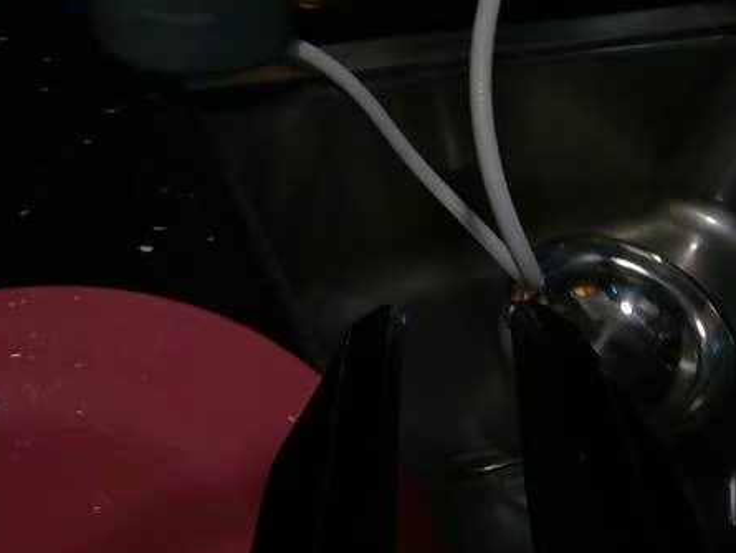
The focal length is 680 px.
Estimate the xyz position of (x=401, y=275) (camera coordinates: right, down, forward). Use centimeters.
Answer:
(2.4, -0.1, 49.0)

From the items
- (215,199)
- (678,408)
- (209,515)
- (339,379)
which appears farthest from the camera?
(678,408)

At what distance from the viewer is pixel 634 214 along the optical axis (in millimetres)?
579

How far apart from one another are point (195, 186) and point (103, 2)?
11.3cm

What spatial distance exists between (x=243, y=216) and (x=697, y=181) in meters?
0.457

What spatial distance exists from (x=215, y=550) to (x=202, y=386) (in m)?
0.043

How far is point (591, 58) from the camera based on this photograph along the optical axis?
0.476 meters

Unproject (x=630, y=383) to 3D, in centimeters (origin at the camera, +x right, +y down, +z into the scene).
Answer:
(18.5, 7.5, 46.6)

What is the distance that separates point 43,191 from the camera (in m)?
0.287

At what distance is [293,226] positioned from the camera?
42.9cm

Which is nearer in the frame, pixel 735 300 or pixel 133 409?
pixel 133 409

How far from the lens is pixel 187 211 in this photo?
0.291 meters

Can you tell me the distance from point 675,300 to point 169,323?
413 mm

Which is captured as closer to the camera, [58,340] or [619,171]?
[58,340]

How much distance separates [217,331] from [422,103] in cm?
28.9

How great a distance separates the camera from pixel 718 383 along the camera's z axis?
17.94 inches

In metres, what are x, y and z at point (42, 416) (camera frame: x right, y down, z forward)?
(-0.090, 0.039, 0.194)

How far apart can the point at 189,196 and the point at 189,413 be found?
0.133m

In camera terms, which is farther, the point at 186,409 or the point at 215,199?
the point at 215,199

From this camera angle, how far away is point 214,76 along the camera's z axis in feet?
1.156

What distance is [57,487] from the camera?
18.1 centimetres

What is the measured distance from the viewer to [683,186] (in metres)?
0.583

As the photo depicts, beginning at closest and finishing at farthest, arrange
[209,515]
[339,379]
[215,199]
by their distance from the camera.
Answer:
[339,379] < [209,515] < [215,199]
